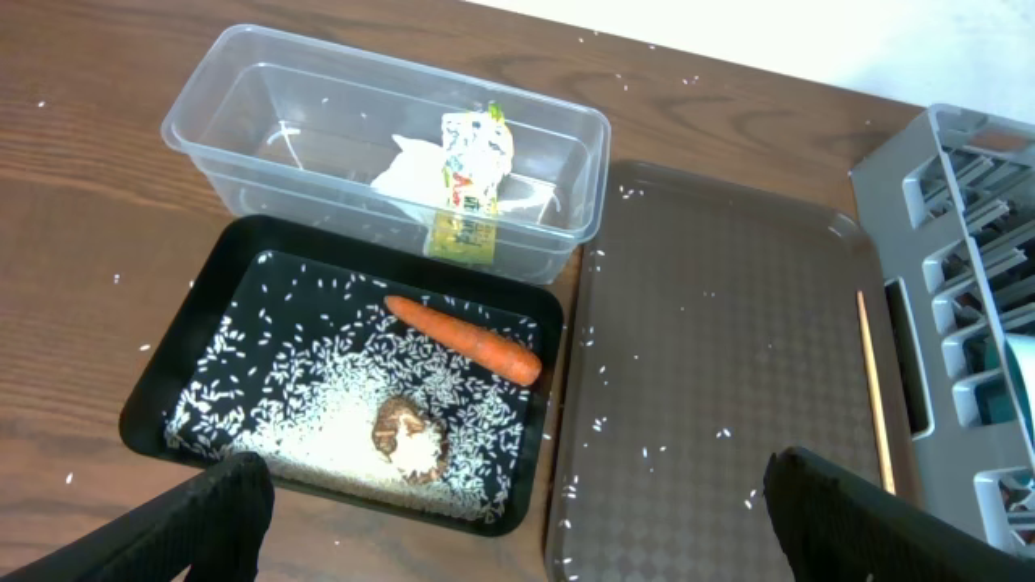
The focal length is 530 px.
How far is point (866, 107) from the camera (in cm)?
64.9
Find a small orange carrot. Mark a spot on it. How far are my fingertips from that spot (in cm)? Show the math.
Where the fingertips would meet: at (516, 477), depth ≈ 9.5 cm
Small orange carrot: at (505, 356), depth ≈ 40.2 cm
Forward = object depth - fingertip depth = 40.2 - 9.5 = 30.7 cm
Right of the fingertips ≈ -1.1 cm
Down from the fingertips ≈ 1.6 cm
Distance = √(forward² + right² + down²) = √(30.7² + (-1.1)² + 1.6²) = 30.8 cm
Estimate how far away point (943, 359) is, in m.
0.43
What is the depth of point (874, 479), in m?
0.43
